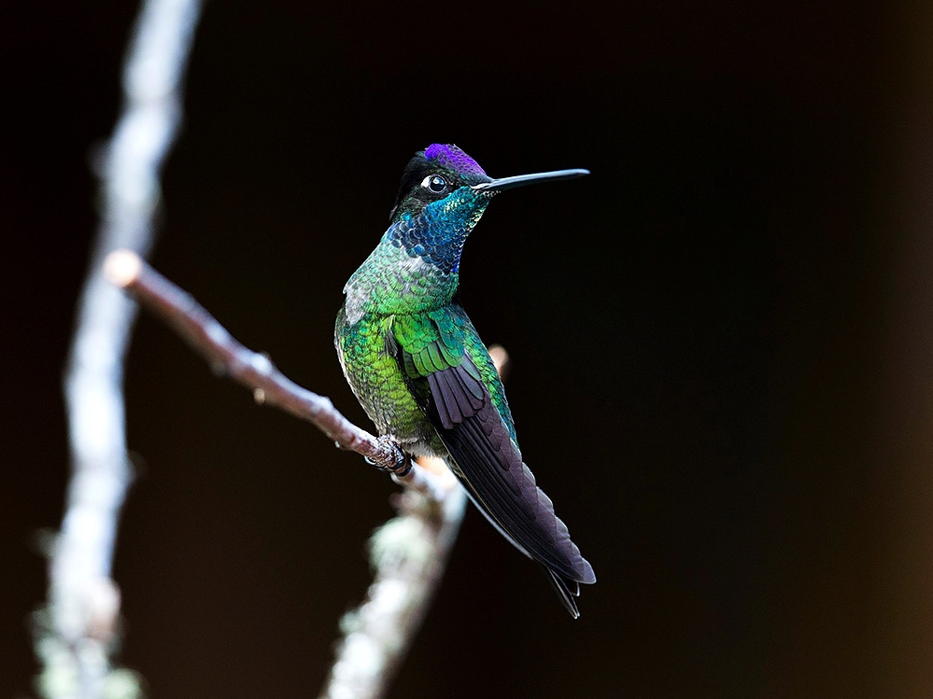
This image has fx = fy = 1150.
1. How far does the hummingbird at (448, 355) lie from the point of view of this shot (millimetres)?
273
2. dist the hummingbird at (448, 355) to the spot at (426, 173) (millimetres)?
43
3. camera to the spot at (479, 469) distance pls
In millimetres, please.
256
4. which one closer to camera, the spot at (473, 279) or the spot at (455, 333)?
spot at (455, 333)
